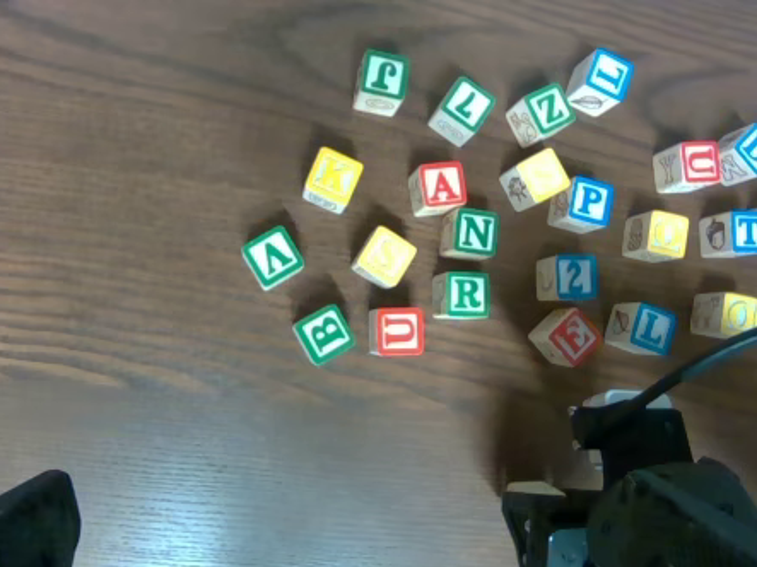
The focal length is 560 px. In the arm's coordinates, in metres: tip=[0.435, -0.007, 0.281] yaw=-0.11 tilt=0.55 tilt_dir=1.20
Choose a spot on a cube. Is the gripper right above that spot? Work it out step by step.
Cube: at (383, 67)
Spot straight below the gripper: (273, 387)
Error right in the image: about 0.068 m
Error up in the image: about 0.213 m
Image right, in the arm's axes = (cos(yaw), sin(yaw)) = (cos(-0.11), sin(-0.11)) = (0.994, -0.110)
Image up, in the arm's axes = (-sin(yaw), cos(yaw)) = (0.110, 0.994)
Move = error right * image right + error up * image up = 0.068 * (0.994, -0.110) + 0.213 * (0.110, 0.994) = (0.091, 0.204) m
Target = tip + move = (0.435, -0.007) + (0.091, 0.204) = (0.526, 0.197) m
Length of the move = sqrt(0.091^2 + 0.204^2) = 0.223 m
Lined up (within 0.02 m)? 0.223 >= 0.02, so no
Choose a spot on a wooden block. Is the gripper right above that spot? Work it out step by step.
Wooden block: at (388, 253)
Spot straight below the gripper: (273, 387)
Error right in the image: about 0.072 m
Error up in the image: about 0.088 m
Image right, in the arm's axes = (cos(yaw), sin(yaw)) = (cos(-0.11), sin(-0.11)) = (0.994, -0.110)
Image up, in the arm's axes = (-sin(yaw), cos(yaw)) = (0.110, 0.994)
Move = error right * image right + error up * image up = 0.072 * (0.994, -0.110) + 0.088 * (0.110, 0.994) = (0.081, 0.080) m
Target = tip + move = (0.435, -0.007) + (0.081, 0.080) = (0.516, 0.073) m
Length of the move = sqrt(0.081^2 + 0.080^2) = 0.114 m
Lined up (within 0.02 m)? 0.114 >= 0.02, so no
